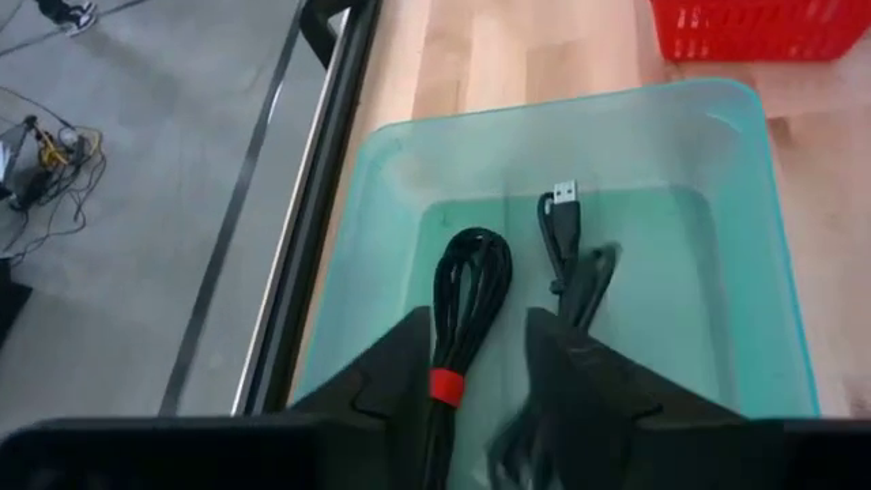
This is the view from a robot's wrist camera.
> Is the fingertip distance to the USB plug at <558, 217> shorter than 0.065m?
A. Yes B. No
B
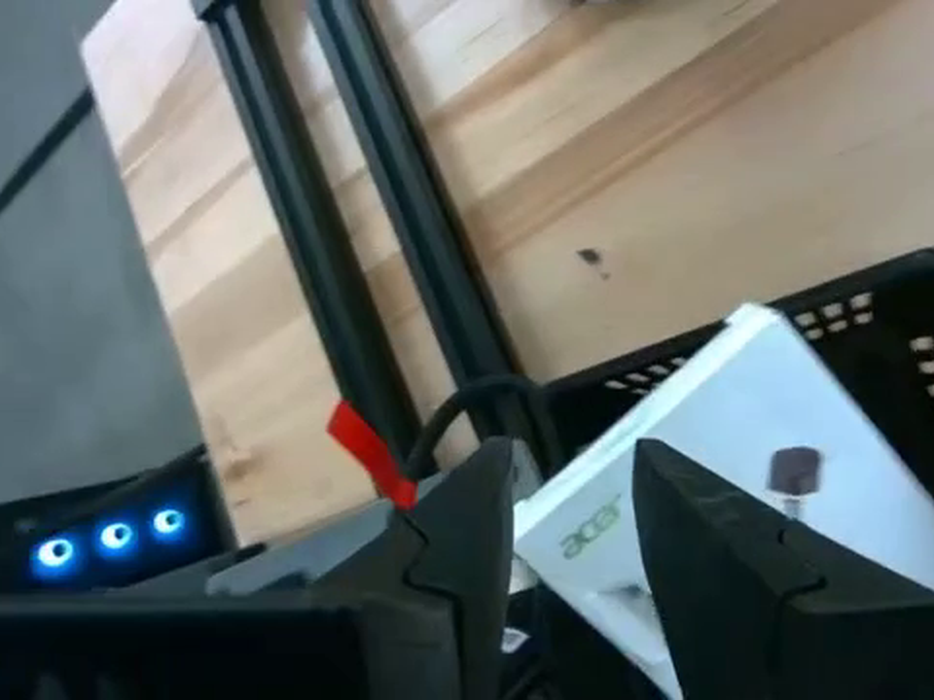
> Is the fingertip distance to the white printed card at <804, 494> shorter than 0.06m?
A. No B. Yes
A
